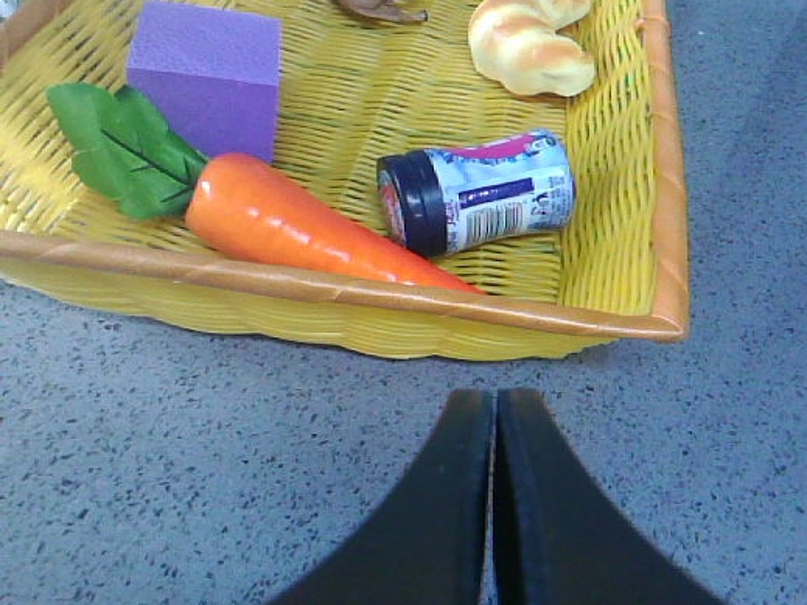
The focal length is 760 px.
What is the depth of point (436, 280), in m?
0.309
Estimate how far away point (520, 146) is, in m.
0.339
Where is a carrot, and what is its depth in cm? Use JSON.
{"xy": [246, 210], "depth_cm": 30.8}
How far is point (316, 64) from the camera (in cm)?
45.2
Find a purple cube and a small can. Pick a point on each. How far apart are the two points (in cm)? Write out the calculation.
Purple cube: pixel (206, 62), depth ~ 32.9 cm
Small can: pixel (451, 199), depth ~ 32.1 cm
Difference in the image plane ~ 12.1 cm
Depth difference = 32.9 - 32.1 = 0.8 cm
Total distance = sqrt(difference in the image plane**2 + depth difference**2) = sqrt(12.1**2 + 0.8**2) = 12.1 cm
